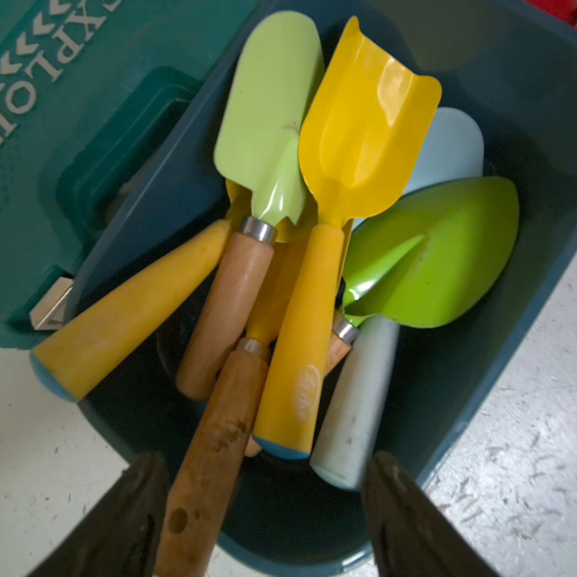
How far ahead of your fingertips is the dark teal storage box near (555, 150), counting only the way the gripper faces, in cm? A rough figure will do. 10 centimetres.
To point directly at the dark teal storage box near (555, 150), which way does the arm need to shift in the wrist camera view, upward or downward? Up.
Which side of the fingers is the dark teal storage box near (555, 150) on, and how far over, in cm? A rough figure will do. Right by 14 centimetres.
